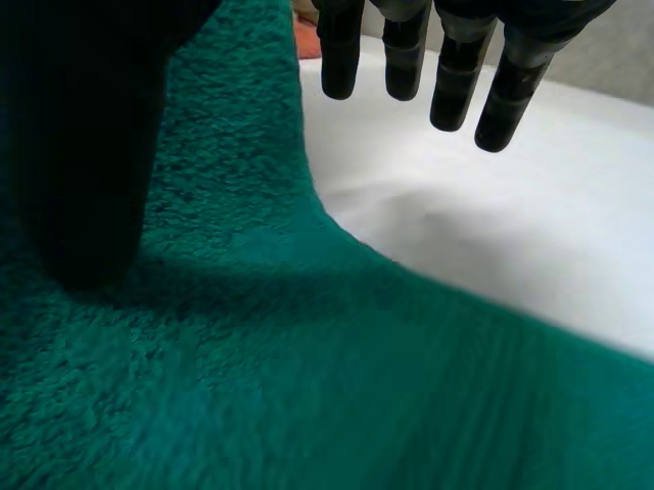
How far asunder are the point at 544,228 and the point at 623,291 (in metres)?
0.049

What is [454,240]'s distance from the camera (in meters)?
0.189

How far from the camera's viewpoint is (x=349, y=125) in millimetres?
315

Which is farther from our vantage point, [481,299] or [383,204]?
[383,204]

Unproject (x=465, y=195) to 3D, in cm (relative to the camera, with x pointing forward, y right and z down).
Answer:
(22.7, 8.0, -2.6)

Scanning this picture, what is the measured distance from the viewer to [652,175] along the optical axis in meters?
0.278

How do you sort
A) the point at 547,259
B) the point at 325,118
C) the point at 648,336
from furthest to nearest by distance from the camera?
the point at 325,118, the point at 547,259, the point at 648,336

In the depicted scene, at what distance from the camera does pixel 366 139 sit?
28.9cm

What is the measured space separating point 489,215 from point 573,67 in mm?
481

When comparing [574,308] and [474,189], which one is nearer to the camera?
[574,308]

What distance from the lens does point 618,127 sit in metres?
0.377

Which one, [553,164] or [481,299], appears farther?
[553,164]

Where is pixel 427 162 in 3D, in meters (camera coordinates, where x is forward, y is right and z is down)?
(0.263, 0.068, -0.052)

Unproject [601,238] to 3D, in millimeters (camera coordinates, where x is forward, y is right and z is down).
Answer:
(199, 139, -2)

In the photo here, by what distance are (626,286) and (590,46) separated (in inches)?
19.79

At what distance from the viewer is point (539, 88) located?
0.503 metres

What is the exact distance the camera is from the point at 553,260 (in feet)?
0.592

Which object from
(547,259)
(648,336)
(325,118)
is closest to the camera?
(648,336)

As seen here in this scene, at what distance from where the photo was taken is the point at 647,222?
217mm

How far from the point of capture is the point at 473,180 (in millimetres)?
245

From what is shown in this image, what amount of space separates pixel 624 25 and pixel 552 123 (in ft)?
0.849

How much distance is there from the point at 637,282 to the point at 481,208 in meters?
0.075

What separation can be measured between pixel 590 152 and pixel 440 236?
0.199 metres
